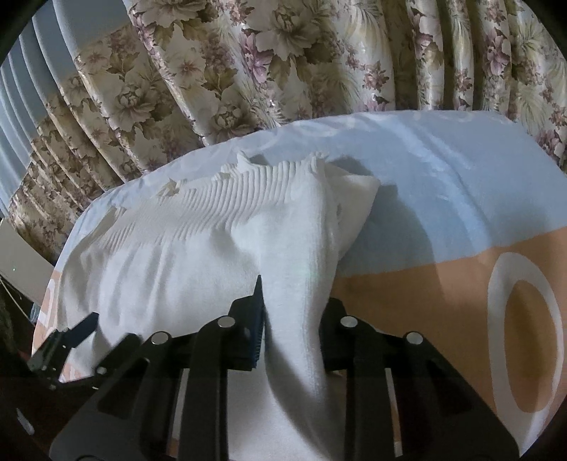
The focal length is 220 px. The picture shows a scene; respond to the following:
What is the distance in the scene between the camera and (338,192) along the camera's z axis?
15.6 cm

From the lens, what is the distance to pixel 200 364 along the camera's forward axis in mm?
54

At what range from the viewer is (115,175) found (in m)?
0.611

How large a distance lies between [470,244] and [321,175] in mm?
132

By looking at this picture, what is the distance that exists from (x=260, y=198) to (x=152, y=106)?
1.827 feet

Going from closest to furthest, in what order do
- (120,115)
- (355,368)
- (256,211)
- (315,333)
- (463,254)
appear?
(355,368) < (315,333) < (463,254) < (256,211) < (120,115)

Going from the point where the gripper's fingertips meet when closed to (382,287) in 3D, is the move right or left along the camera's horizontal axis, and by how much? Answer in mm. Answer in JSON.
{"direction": "right", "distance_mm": 64}

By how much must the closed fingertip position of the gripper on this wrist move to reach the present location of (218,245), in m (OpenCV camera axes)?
(-0.054, -0.021, 0.041)

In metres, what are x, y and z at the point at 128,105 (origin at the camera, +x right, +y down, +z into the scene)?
(-0.421, -0.330, 0.414)

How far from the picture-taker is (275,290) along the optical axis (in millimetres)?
98

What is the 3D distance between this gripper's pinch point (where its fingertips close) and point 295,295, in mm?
39

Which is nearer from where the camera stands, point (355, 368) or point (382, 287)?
point (355, 368)

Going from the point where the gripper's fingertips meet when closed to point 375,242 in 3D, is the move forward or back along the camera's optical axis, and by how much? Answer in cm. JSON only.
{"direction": "forward", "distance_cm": 2.2}

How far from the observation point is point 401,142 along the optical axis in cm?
20.7

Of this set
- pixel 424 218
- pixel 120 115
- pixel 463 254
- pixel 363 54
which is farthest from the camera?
pixel 120 115

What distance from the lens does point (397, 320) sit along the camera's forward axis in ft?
0.370

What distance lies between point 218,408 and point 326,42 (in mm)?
557

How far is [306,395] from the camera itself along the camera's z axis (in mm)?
63

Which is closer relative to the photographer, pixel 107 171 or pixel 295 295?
pixel 295 295

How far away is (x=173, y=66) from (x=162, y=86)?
0.471 feet

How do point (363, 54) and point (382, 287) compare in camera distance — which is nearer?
point (382, 287)

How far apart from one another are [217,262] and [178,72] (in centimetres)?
48.3

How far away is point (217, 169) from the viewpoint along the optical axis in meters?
0.278

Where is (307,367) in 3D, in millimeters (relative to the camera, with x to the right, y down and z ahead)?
(9, 51, 67)

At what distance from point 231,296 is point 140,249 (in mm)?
142

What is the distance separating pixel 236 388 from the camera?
10.2 cm

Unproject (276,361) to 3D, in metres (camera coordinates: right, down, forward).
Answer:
(-0.003, 0.055, 0.077)
